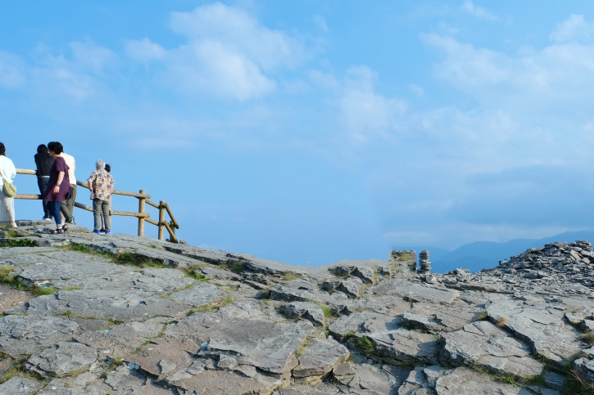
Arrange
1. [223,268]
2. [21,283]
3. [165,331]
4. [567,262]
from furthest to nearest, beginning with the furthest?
[567,262] → [223,268] → [21,283] → [165,331]

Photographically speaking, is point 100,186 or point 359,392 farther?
point 100,186

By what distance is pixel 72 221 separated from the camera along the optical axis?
570 inches

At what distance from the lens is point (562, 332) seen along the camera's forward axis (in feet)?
23.3

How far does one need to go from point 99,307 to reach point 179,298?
1.14m

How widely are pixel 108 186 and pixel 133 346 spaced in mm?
8865

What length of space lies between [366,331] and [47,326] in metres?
4.11

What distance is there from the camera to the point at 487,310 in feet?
25.8

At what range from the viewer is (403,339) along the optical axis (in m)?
6.79

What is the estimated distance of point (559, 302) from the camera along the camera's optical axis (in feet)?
31.1

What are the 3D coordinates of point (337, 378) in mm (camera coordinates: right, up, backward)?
(481, -2128, -6018)

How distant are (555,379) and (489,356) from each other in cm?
77

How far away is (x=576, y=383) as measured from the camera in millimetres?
5510

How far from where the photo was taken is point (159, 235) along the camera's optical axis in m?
17.9

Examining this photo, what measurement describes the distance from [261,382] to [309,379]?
611 mm

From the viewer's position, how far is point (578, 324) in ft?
24.6

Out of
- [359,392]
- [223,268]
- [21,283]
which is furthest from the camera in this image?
[223,268]

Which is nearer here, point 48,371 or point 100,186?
point 48,371

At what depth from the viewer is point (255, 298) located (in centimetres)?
841

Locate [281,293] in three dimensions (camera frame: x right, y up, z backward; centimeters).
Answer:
(-24, -155, -838)

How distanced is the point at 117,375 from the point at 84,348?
2.14 feet

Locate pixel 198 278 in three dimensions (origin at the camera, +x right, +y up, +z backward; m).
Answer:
(-1.70, -1.42, -9.20)
